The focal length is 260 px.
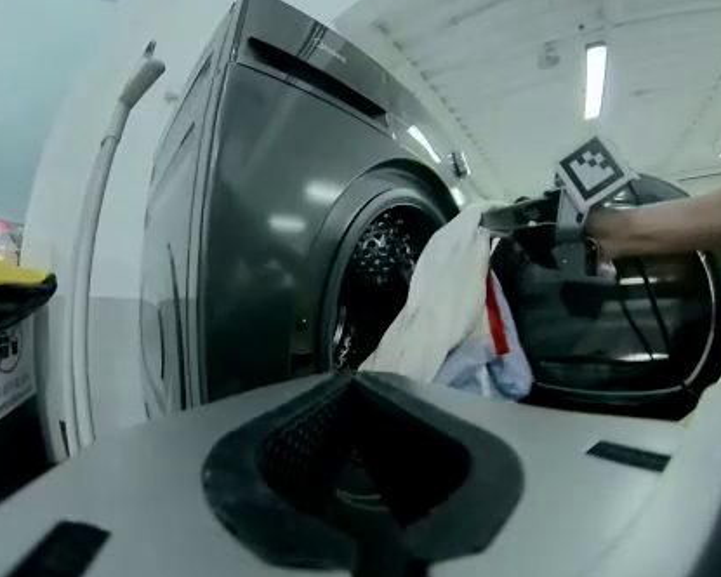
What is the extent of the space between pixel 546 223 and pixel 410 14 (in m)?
2.45

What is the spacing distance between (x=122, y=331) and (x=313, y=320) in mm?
572

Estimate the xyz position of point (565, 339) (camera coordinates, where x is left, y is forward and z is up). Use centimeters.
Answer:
(-34.5, 39.0, -9.8)

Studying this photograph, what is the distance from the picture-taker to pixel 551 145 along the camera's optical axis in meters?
3.32

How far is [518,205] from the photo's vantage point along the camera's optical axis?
11.32 inches

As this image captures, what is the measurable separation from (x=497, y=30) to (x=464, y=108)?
121.4 cm

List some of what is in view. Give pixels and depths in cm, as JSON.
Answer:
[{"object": "grey machine", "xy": [256, 259], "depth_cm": 17.5}]

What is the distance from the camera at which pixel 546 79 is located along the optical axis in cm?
199.3

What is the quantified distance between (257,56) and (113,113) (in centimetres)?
29.6

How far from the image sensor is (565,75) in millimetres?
1878

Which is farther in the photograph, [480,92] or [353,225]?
[480,92]

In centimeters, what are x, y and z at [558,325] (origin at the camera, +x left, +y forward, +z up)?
(-33.8, 40.0, -7.5)

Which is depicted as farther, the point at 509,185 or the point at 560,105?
the point at 509,185

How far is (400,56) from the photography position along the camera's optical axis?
186.7 centimetres

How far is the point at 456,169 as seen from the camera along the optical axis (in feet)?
1.59

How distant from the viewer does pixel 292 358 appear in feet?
0.68

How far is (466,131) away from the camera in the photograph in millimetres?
3216

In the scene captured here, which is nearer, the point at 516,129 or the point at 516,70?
the point at 516,70
